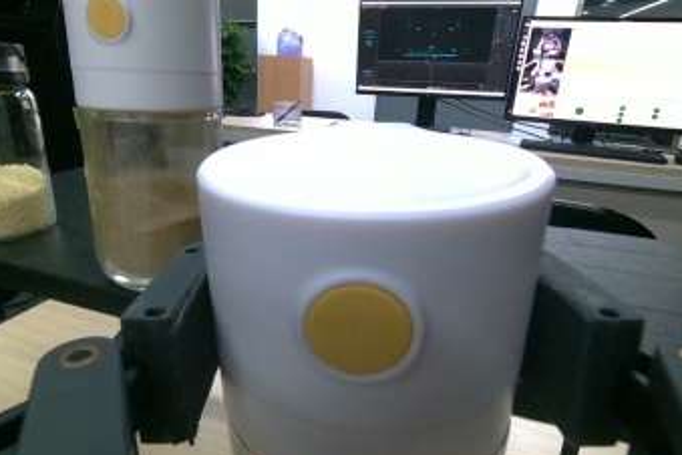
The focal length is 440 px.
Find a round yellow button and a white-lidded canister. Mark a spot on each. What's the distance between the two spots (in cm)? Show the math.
Round yellow button: at (359, 325), depth ~ 6.0 cm
White-lidded canister: at (377, 222), depth ~ 5.5 cm
Offset across the image ~ 1.4 cm
Depth offset = 6.0 - 5.5 = 0.5 cm
Straight-line distance = sqrt(offset across the image**2 + depth offset**2) = sqrt(1.4**2 + 0.5**2) = 1.5 cm
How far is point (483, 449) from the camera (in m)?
0.077
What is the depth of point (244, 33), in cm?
458.3
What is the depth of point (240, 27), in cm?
456.0
